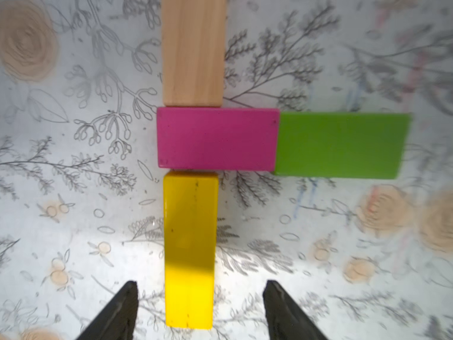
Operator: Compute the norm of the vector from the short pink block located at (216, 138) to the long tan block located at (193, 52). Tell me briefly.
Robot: Around 0.039 m.
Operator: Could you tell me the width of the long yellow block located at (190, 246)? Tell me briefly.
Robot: 0.029 m
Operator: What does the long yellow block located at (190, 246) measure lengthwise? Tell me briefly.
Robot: Around 0.092 m long.
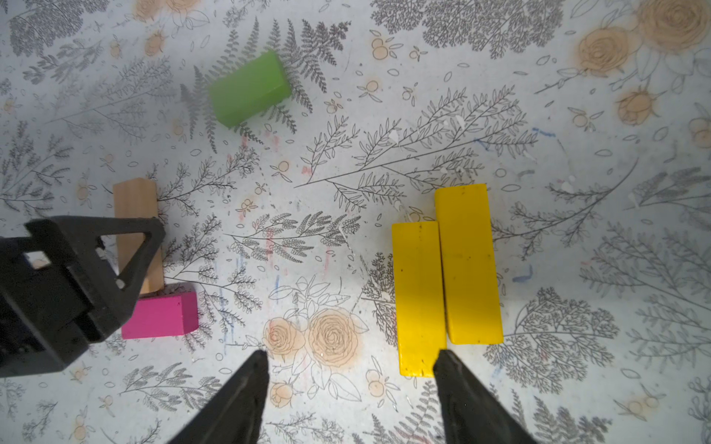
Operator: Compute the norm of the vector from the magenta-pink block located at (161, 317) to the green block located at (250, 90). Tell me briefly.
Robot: Around 0.179 m.
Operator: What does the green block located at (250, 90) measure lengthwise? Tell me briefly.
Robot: Around 0.065 m long.
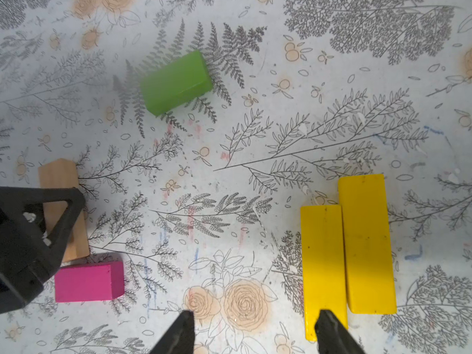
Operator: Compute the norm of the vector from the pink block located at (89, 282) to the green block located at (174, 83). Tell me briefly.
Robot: Around 0.179 m.
